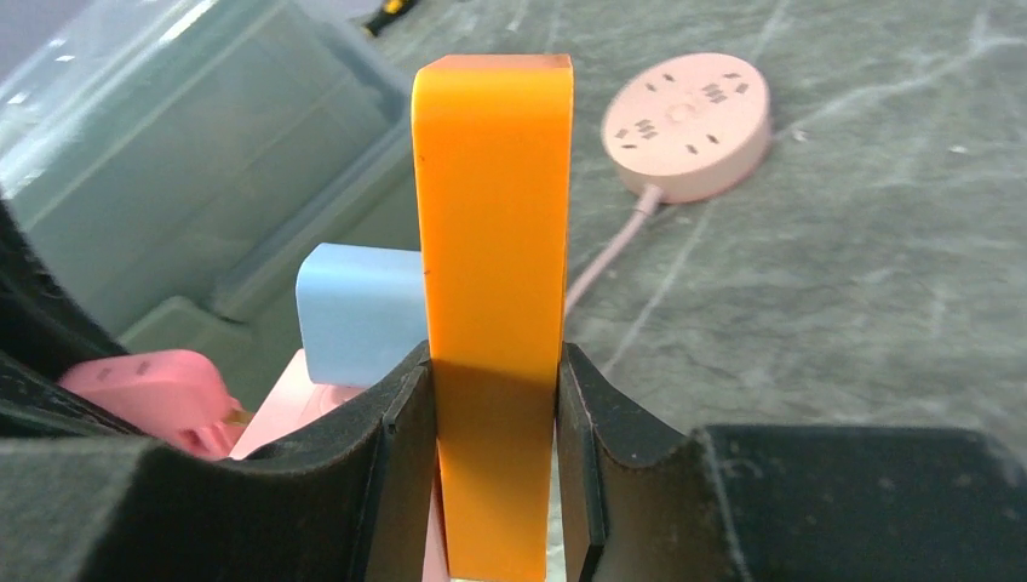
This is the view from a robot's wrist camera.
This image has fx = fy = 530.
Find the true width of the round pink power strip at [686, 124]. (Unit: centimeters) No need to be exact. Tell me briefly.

Something like 10 centimeters.

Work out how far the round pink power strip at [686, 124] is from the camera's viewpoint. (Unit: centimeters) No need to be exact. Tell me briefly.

32 centimeters.

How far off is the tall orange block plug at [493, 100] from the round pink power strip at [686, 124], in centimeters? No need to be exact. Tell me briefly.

Roughly 26 centimeters.

